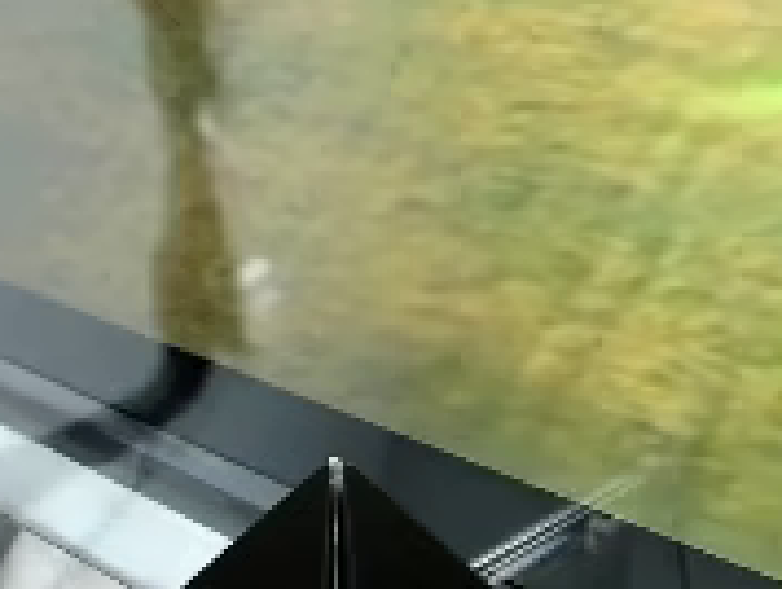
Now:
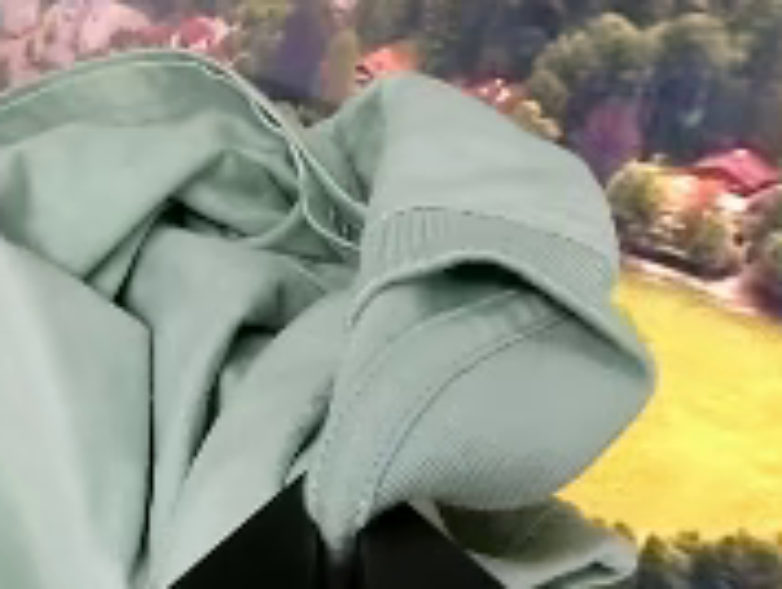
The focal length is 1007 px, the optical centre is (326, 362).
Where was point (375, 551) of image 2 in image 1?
on the gripper
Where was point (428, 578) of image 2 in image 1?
on the gripper
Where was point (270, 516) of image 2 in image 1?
on the gripper
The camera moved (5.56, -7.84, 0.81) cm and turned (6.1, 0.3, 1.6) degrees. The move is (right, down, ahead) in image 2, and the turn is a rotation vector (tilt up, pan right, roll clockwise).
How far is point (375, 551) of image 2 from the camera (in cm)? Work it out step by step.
In image 1: it moves with the camera, so can't triangulate
Depth by eye: about 13.0 cm
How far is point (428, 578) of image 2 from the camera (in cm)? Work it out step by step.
In image 1: it moves with the camera, so can't triangulate
Depth by eye: about 12.1 cm
